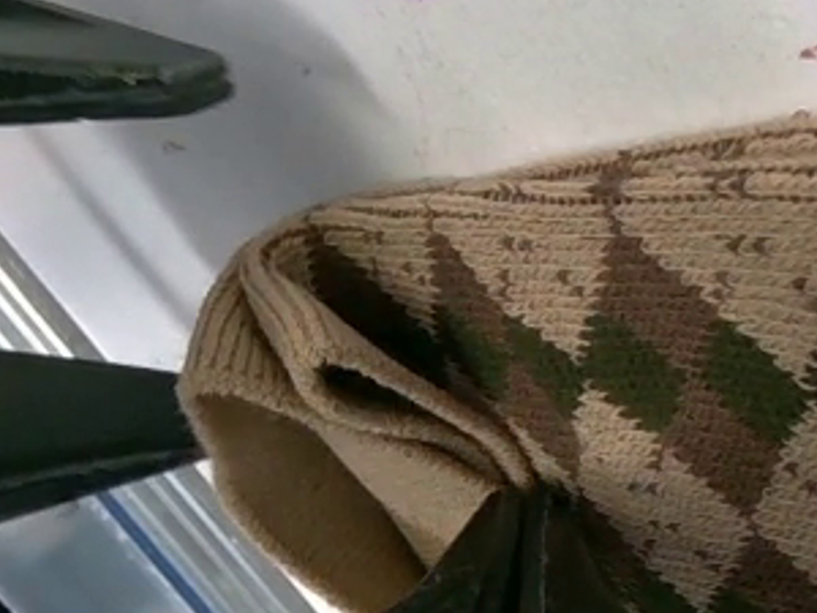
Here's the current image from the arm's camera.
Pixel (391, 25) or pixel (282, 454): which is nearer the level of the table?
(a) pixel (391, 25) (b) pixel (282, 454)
(a) pixel (391, 25)
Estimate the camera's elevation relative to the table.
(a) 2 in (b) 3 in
(b) 3 in
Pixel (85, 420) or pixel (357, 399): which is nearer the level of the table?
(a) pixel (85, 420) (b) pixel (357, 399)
(b) pixel (357, 399)
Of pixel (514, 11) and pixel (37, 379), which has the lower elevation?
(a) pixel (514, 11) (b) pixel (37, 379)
(a) pixel (514, 11)
